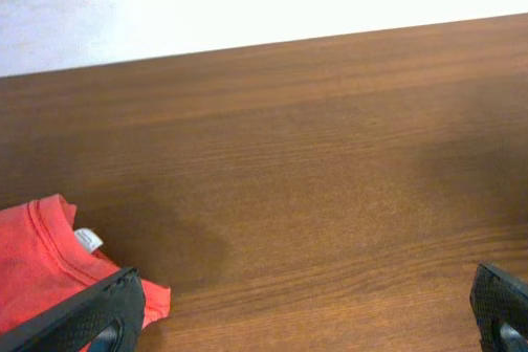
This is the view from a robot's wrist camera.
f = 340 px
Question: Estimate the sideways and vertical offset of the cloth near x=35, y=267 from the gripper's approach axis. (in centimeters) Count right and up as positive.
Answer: -22.9, -12.8

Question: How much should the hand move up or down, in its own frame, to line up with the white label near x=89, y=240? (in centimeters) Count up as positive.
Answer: -12.0

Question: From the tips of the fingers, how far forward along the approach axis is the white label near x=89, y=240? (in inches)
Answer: 6.6

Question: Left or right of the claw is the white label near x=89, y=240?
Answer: left

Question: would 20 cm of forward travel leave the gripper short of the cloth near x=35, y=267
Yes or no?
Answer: No.

